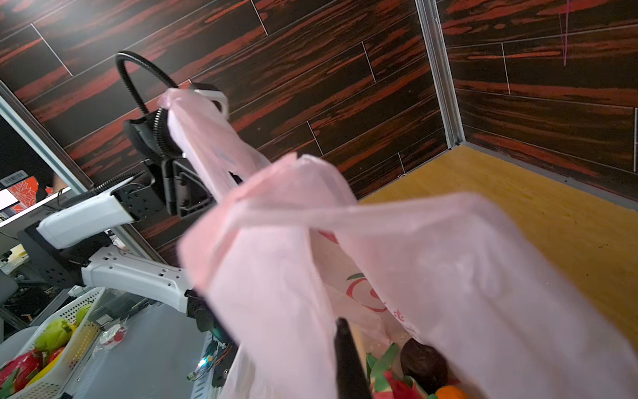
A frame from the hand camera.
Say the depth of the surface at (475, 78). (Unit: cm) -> Around 64.2 cm.
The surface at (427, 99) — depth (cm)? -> 79.0 cm, roughly.
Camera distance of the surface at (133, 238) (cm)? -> About 78.8 cm from the camera.
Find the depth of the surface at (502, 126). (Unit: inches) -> Roughly 25.1 in.
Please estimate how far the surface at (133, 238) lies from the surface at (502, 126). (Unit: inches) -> roughly 41.4 in
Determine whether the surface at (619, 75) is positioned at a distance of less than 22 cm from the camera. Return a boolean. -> false
